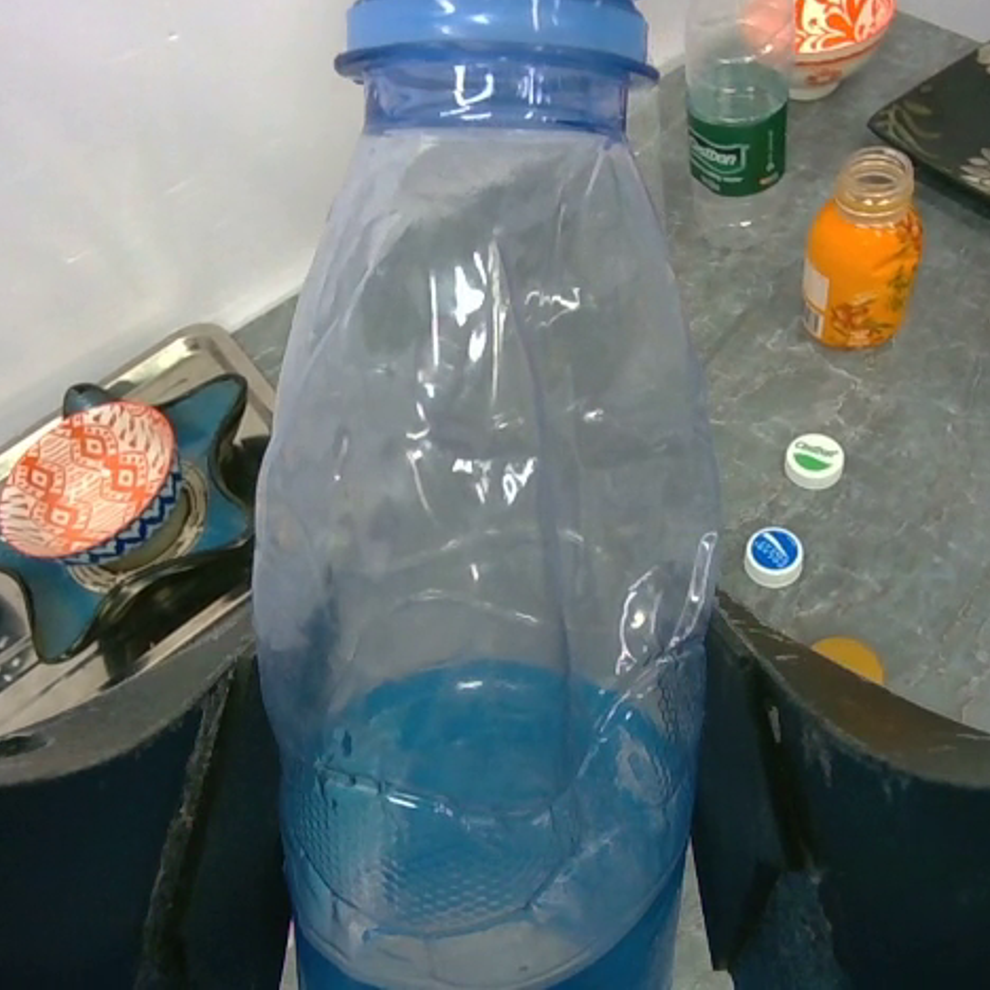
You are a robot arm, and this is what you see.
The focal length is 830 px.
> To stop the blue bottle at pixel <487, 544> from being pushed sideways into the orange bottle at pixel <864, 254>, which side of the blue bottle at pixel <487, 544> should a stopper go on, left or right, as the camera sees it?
Right.
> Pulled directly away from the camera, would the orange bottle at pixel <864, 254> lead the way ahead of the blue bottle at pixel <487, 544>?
Yes.
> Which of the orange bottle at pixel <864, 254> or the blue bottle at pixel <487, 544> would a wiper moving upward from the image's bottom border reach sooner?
The blue bottle.
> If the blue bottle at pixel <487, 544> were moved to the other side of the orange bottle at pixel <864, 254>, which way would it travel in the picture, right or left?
Right.
